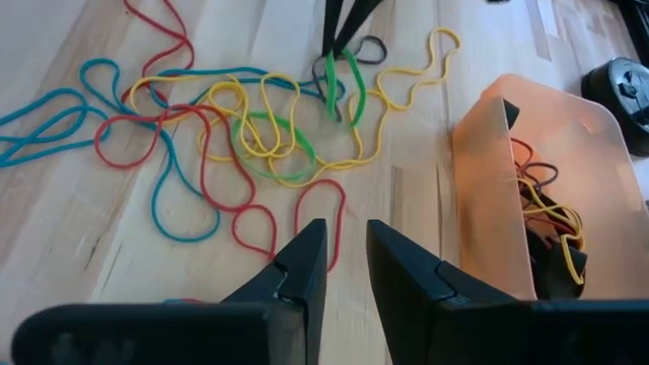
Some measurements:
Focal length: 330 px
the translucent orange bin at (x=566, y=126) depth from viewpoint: 30.1 cm
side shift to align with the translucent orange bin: right by 21.4 cm
